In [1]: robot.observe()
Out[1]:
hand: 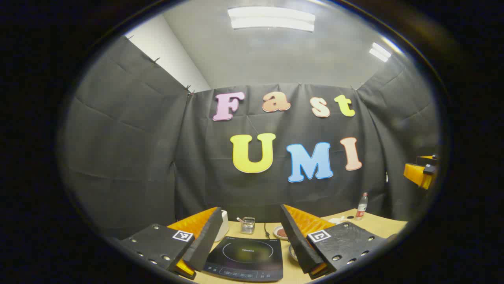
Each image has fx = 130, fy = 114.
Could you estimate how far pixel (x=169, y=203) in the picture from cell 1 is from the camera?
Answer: Roughly 77.7 centimeters.
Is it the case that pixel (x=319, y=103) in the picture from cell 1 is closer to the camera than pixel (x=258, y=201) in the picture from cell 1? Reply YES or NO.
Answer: NO
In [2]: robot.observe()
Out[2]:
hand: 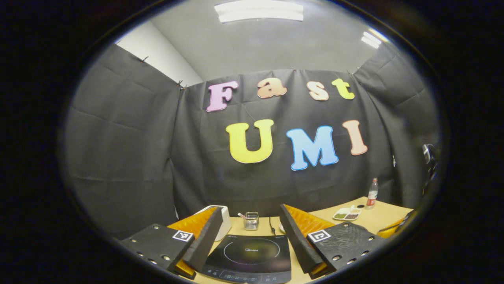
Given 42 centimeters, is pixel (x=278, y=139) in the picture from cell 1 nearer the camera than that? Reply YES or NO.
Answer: NO
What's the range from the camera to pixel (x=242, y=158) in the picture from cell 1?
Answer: Somewhere near 97.0 centimeters.
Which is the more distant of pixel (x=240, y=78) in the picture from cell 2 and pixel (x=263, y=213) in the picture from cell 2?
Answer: Pixel (x=240, y=78) in the picture from cell 2 sits farther back.
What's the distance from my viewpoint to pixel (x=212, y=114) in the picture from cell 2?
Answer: Depth: 102.3 centimeters.
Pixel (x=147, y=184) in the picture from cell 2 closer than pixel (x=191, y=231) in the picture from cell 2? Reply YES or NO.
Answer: NO
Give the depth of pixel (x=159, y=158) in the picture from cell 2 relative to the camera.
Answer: It's roughly 80.8 centimeters from the lens.
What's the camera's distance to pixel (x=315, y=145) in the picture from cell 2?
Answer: Estimated at 85.8 centimeters.
